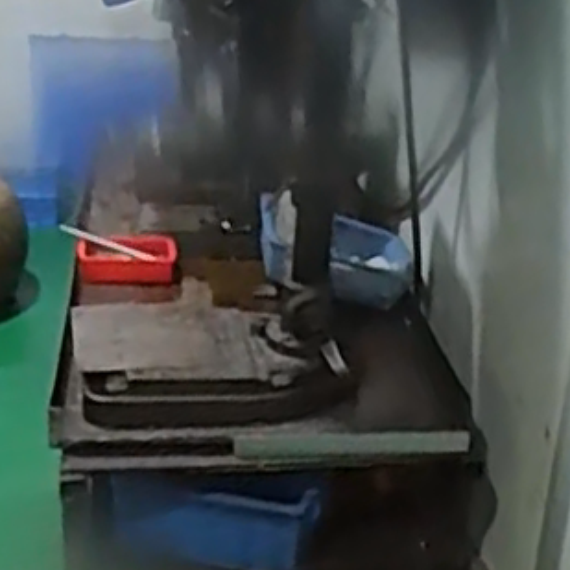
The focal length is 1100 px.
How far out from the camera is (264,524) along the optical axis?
6.130ft

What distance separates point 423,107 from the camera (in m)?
2.082

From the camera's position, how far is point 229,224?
2553mm

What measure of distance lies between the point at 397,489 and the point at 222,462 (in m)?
0.315

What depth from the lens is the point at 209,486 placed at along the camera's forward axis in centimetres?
186.6

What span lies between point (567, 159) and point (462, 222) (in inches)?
19.96

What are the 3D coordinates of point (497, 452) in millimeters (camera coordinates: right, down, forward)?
(374, 296, 1929)

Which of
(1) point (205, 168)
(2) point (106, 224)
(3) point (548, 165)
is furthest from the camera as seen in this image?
(2) point (106, 224)

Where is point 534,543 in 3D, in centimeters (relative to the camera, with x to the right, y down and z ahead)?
(43.1, 44.7, 189.5)

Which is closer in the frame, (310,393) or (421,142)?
(310,393)

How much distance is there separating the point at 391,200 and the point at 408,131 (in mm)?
223

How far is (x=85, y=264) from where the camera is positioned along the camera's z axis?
241.9cm

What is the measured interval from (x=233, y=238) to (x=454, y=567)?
93.4cm

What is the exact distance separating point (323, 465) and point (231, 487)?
157 mm

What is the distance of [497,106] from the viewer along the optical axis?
6.626ft

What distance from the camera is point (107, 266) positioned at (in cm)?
239.7

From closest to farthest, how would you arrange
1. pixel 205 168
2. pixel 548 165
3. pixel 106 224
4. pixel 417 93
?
1. pixel 548 165
2. pixel 417 93
3. pixel 205 168
4. pixel 106 224

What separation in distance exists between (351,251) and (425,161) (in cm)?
32.0

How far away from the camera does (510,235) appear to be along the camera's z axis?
77.93 inches

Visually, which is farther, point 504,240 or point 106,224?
point 106,224

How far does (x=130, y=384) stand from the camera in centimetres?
188.3

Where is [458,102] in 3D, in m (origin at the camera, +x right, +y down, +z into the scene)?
(0.331, -0.348, 2.074)
